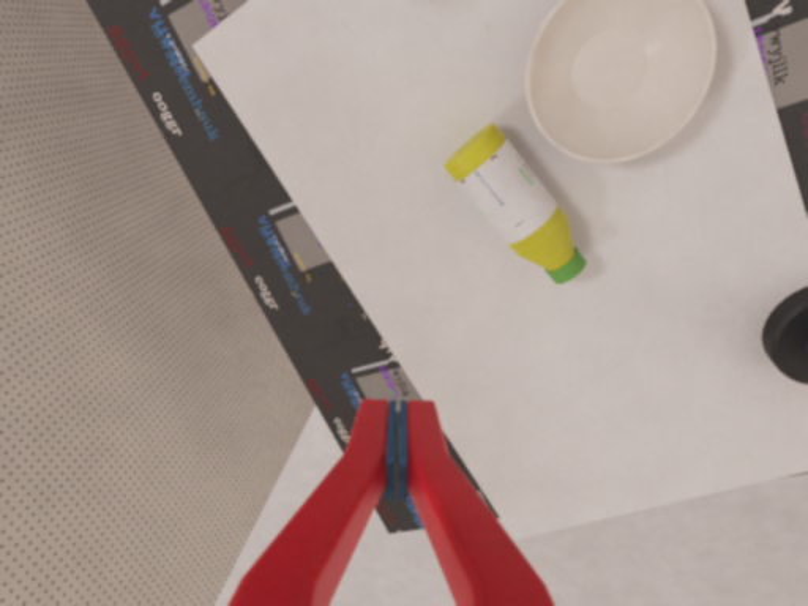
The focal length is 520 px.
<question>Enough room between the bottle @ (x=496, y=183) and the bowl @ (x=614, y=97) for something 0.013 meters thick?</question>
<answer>yes</answer>
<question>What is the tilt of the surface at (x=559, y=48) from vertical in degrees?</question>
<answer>52 deg</answer>
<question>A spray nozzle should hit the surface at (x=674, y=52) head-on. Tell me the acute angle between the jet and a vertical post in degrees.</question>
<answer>38 deg</answer>
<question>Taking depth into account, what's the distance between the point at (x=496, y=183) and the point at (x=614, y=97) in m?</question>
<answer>0.106 meters</answer>
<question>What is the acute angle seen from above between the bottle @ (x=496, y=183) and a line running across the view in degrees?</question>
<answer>48 deg</answer>
